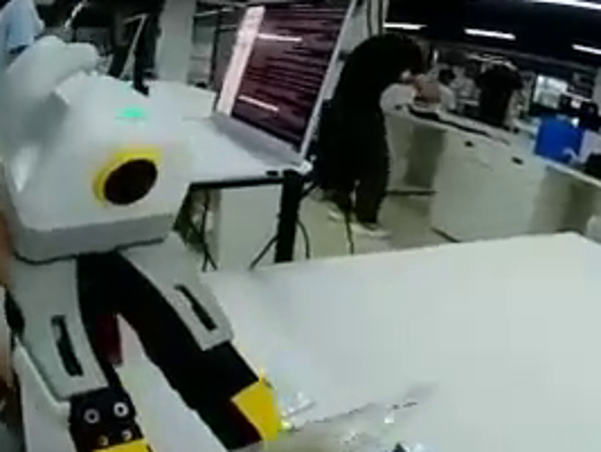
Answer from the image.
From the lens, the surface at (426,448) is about 0.34 m away.
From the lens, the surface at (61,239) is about 0.17 m away.
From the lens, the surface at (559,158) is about 2.49 m away.
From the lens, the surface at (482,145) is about 2.76 m away.
